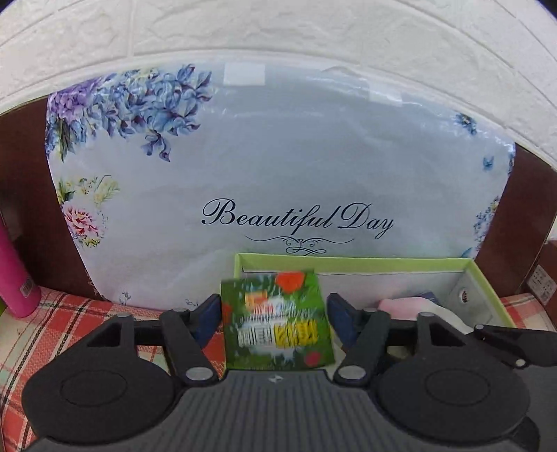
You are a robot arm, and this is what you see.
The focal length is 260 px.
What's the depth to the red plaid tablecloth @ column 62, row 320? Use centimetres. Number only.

22.9

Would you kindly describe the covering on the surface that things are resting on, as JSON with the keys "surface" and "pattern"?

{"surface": "tablecloth", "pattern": "red plaid"}

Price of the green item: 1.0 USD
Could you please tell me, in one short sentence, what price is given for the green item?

The price given for the green item is 1.0 USD.

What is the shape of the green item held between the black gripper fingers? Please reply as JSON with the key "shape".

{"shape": "rectangular"}

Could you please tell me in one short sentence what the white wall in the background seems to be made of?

The wall seems to be made of white-painted bricks.

